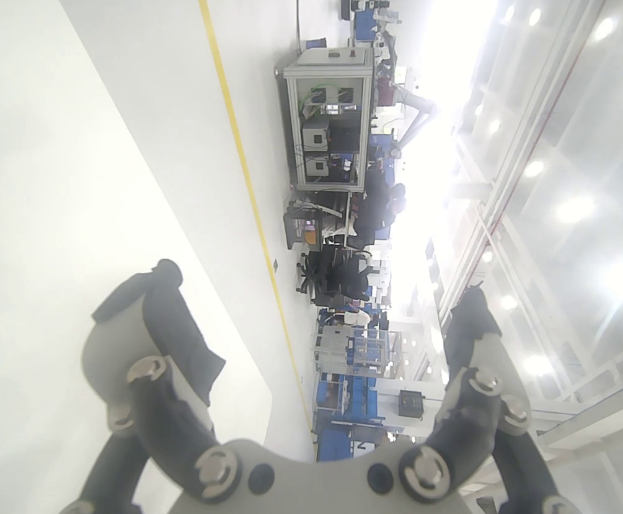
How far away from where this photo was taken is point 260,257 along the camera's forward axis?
8.501 feet

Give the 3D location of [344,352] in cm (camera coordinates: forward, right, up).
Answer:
(607.4, 76.5, -220.8)

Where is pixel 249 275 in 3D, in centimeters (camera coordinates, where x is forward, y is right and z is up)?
(236.5, -51.6, -17.3)

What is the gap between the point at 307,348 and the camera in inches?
201.37

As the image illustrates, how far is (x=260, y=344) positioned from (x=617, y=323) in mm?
5105

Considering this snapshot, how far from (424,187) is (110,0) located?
6129 mm

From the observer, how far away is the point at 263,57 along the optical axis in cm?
249.7

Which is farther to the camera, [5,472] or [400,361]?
[400,361]

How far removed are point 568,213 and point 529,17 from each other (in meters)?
3.89

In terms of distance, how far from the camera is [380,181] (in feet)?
12.03

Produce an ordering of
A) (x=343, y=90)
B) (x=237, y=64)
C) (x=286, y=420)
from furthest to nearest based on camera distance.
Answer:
(x=286, y=420) > (x=343, y=90) > (x=237, y=64)

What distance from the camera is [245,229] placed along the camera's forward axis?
2.27m

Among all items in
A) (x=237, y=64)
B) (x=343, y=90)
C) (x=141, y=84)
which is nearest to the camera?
(x=141, y=84)

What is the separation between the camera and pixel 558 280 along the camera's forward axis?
471.5cm

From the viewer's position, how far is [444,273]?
718.6 centimetres

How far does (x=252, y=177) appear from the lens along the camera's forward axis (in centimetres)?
236.5

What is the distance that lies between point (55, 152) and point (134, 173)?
84mm

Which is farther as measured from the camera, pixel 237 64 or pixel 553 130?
pixel 553 130

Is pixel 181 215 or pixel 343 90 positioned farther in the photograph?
pixel 343 90

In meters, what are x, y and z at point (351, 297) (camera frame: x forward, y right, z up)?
(4.721, 0.706, -0.728)

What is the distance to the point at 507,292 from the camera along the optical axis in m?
5.89

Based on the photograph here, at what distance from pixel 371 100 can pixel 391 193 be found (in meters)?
1.10

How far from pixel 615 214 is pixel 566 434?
12.263 feet
